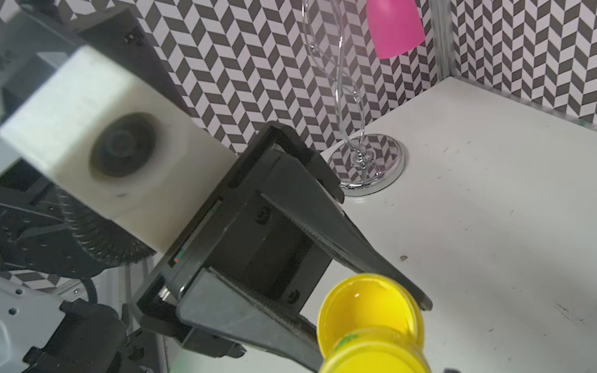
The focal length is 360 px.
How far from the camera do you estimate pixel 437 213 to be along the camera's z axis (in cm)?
52.0

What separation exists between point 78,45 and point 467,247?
1.545ft

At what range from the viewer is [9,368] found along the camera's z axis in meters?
0.37

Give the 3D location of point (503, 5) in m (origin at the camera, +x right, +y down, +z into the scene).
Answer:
(0.364, -0.300, 0.589)

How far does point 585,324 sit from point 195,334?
15.56 inches

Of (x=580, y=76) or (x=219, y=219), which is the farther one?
(x=580, y=76)

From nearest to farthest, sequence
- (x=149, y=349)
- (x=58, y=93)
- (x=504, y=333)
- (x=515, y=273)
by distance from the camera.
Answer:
(x=58, y=93) → (x=504, y=333) → (x=515, y=273) → (x=149, y=349)

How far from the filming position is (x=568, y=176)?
0.49 m

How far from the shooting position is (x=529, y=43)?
57.0 cm

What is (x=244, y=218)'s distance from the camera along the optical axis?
0.16 metres

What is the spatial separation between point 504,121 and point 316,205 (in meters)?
0.63

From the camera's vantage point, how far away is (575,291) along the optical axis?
365 mm

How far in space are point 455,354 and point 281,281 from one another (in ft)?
0.94

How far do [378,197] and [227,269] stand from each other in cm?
46.5

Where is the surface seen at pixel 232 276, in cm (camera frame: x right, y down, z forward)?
(-2.7, 3.7, 15.9)

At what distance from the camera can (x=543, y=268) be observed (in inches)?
15.66

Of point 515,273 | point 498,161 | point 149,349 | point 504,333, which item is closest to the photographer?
point 504,333

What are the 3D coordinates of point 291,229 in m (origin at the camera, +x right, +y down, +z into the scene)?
(-0.002, 0.020, 0.181)

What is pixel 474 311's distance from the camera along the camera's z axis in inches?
15.42

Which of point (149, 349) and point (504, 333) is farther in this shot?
point (149, 349)

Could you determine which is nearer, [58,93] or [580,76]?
[58,93]

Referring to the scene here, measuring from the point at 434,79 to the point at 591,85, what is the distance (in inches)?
13.36

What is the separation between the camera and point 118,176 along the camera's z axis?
0.11m
